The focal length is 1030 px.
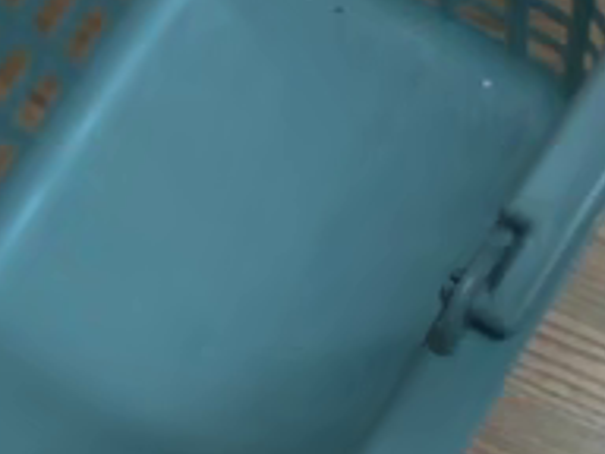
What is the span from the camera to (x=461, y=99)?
0.468 metres

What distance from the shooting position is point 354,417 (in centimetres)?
44.3

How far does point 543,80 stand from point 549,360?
0.126 m

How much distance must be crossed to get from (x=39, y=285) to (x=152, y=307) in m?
0.055

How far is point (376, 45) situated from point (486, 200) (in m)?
0.091

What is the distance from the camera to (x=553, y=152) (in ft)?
0.582

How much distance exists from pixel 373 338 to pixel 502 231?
275 millimetres

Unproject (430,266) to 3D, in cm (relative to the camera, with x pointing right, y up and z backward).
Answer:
(5.7, -1.7, -45.1)

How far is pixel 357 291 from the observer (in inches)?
18.00

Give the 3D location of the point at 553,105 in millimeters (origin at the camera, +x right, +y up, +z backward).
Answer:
(113, 55, -455)

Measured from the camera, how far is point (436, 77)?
18.65 inches

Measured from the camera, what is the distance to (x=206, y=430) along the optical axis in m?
0.458

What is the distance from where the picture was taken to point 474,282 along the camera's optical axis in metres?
0.176

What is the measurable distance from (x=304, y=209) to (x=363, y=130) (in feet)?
0.148

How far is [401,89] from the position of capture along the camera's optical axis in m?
0.477

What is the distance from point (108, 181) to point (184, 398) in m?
0.109

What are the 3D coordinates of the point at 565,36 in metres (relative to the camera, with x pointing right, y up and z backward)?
(0.108, 0.079, -0.415)

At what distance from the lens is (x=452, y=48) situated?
0.473 metres
